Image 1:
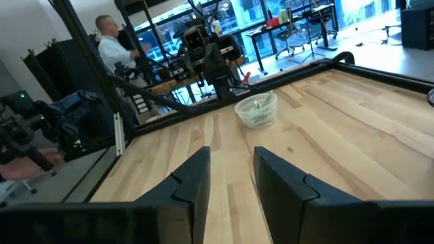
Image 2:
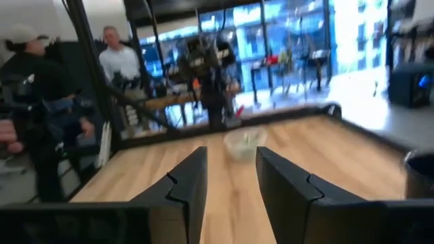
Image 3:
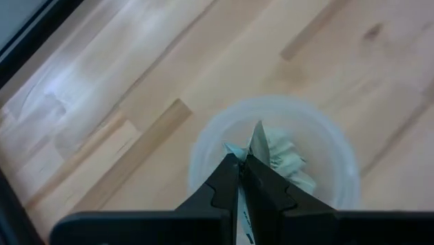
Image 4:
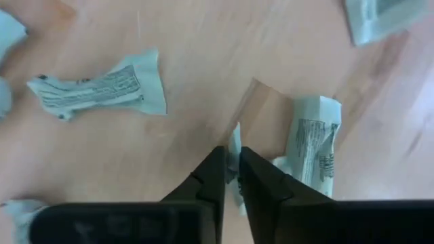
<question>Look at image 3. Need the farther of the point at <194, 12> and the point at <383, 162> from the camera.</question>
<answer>the point at <194, 12></answer>
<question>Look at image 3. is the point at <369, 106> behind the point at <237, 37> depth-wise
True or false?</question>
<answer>false</answer>
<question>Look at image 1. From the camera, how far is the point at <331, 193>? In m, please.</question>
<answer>~0.06m</answer>
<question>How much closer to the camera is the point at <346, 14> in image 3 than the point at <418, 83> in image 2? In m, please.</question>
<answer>2.52m</answer>
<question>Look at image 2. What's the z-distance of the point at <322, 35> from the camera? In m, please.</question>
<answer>~4.33m</answer>
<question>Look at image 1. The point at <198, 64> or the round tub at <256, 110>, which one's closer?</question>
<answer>the round tub at <256, 110></answer>
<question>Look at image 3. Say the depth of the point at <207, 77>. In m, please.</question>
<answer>~0.22m</answer>
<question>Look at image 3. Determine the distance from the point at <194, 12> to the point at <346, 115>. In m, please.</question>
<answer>~0.18m</answer>
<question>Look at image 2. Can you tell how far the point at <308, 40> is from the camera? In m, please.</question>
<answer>~4.38m</answer>
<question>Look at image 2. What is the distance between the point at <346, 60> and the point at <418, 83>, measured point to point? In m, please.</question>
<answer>~1.76m</answer>
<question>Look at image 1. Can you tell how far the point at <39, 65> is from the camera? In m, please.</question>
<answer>~3.32m</answer>
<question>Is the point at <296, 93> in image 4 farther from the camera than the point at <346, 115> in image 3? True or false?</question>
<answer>false</answer>
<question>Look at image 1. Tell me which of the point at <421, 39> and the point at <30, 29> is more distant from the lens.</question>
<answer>the point at <30, 29></answer>
